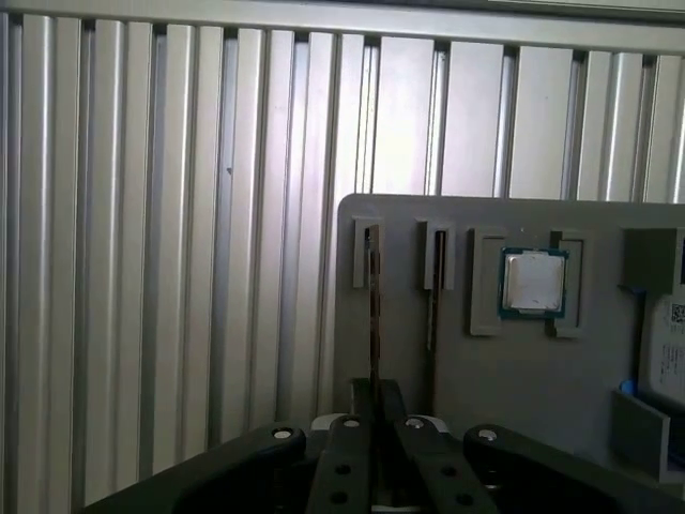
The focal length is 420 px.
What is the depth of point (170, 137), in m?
0.24
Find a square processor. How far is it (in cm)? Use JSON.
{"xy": [533, 273], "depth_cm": 22.4}
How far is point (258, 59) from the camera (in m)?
0.24
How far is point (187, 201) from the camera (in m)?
0.24
